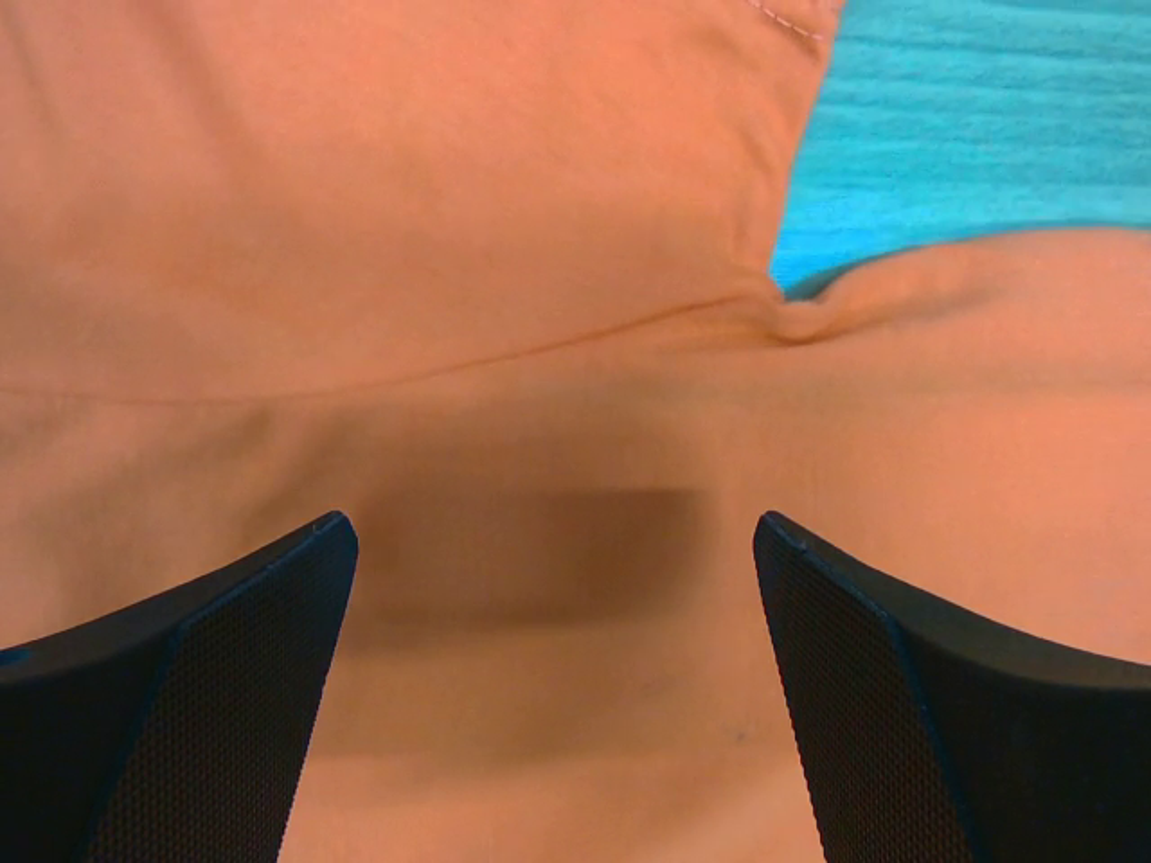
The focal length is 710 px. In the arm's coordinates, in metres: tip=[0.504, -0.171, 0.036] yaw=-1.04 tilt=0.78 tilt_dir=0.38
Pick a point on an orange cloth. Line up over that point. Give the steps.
Orange cloth: pixel (414, 268)
Going straight down, the gripper lands at: (543, 514)
Gap right in the image ≈ -0.028 m
Gap up in the image ≈ 0.056 m
Image right, in the arm's axes = (cos(yaw), sin(yaw)) = (cos(-1.04), sin(-1.04)) = (0.506, -0.862)
Image up, in the arm's axes = (-sin(yaw), cos(yaw)) = (0.862, 0.506)
Move = gap right × image right + gap up × image up = -0.028 × (0.506, -0.862) + 0.056 × (0.862, 0.506) = (0.034, 0.052) m
Target = tip + move = (0.504, -0.171) + (0.034, 0.052) = (0.538, -0.119) m
Distance to move = √(0.034² + 0.052²) = 0.062 m
Lined up before the move (within 0.02 m)? 0.062 ≥ 0.02, so no
